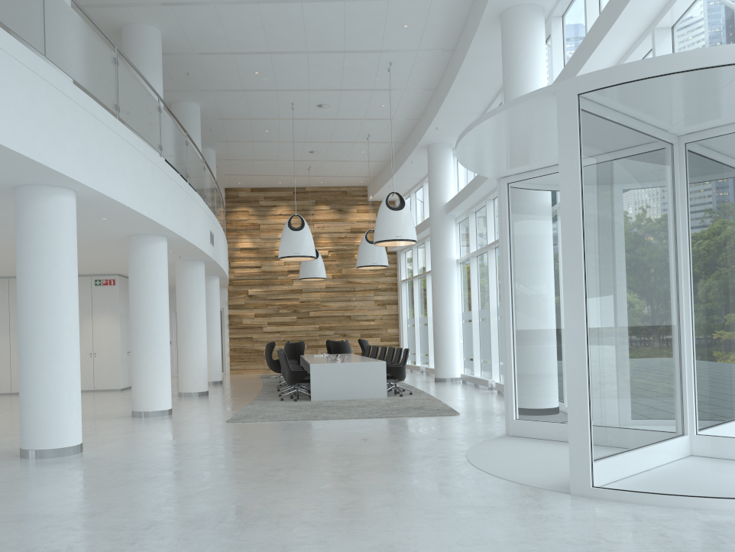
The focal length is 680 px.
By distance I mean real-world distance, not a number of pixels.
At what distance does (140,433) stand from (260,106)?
30.5 feet

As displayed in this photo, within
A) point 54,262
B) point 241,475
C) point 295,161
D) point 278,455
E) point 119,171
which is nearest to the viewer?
point 241,475

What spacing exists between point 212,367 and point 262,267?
623 cm

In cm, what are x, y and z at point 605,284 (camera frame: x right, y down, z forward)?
(177, 7, 506)

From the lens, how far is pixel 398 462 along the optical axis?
21.8 ft

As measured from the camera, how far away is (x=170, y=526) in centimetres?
455

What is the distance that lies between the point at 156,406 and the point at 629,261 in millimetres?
8695

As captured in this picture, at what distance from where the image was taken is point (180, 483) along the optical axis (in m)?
5.93

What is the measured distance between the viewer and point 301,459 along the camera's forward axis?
22.7 ft

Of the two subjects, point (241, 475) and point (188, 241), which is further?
point (188, 241)

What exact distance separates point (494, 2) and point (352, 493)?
7952 mm

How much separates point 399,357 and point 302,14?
6.93 metres

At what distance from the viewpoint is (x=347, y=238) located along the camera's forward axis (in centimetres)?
2483

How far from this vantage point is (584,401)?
5.09 m

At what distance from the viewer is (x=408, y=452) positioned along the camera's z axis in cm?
719

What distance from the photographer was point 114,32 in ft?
39.9

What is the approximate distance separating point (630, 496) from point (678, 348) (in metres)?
1.12

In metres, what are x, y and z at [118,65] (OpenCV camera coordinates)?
(-3.32, -2.80, 9.23)

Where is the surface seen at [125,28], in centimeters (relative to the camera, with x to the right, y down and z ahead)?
(-414, -421, 1189)

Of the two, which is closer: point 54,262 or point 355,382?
point 54,262

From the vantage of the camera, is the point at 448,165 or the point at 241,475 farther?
the point at 448,165

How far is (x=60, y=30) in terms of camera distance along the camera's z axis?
24.9 ft

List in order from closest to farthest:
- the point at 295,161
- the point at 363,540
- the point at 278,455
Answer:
1. the point at 363,540
2. the point at 278,455
3. the point at 295,161
